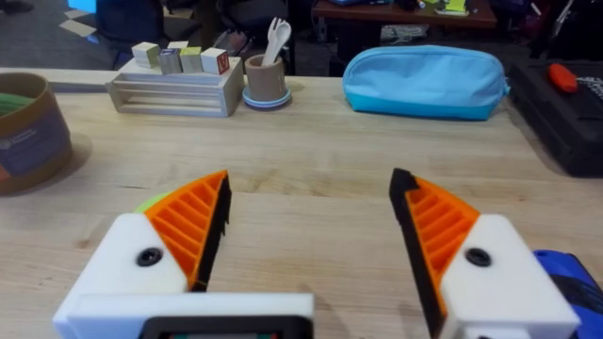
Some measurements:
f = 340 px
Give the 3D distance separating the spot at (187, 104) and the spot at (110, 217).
0.227 m.

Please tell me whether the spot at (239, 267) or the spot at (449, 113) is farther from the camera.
The spot at (449, 113).

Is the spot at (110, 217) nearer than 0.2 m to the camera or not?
No.

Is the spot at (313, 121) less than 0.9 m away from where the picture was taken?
Yes.

